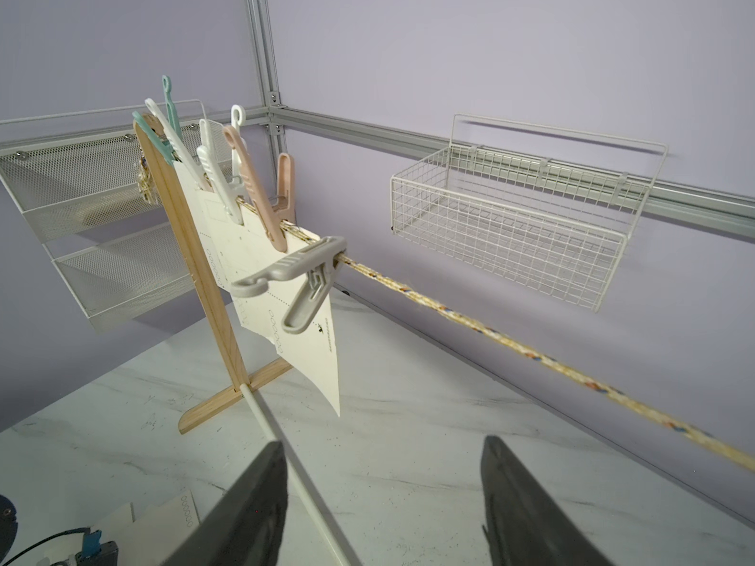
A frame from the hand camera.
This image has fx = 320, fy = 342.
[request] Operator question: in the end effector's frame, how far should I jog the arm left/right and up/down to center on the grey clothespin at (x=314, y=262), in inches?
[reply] 1.3 left, 0.9 up
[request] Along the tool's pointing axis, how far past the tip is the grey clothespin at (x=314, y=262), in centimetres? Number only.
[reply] 7.7
